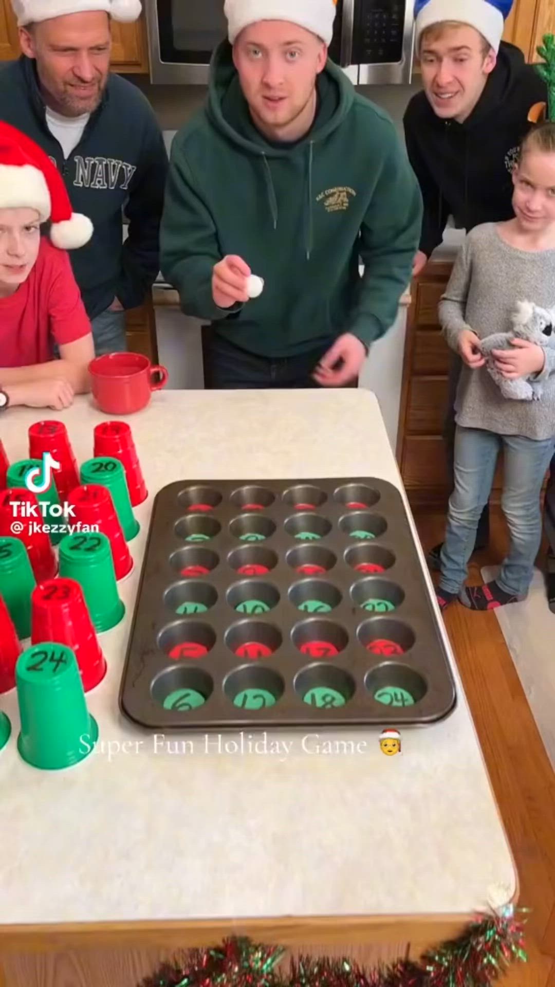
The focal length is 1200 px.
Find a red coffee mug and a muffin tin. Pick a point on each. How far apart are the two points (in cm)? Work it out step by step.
Red coffee mug: at (125, 382), depth ≈ 184.1 cm
Muffin tin: at (282, 611), depth ≈ 139.2 cm
Offset in the image plane ≈ 38.9 cm
Depth offset = 184.1 − 139.2 = 44.9 cm
Total distance = √(offset in the image plane² + depth offset²) = √(38.9² + 44.9²) = 59.4 cm
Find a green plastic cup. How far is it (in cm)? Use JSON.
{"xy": [52, 709], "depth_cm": 122.8}
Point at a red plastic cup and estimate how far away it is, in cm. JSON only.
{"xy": [67, 626], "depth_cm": 129.9}
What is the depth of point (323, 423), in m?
1.834
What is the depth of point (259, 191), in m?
2.108
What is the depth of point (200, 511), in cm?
158.7
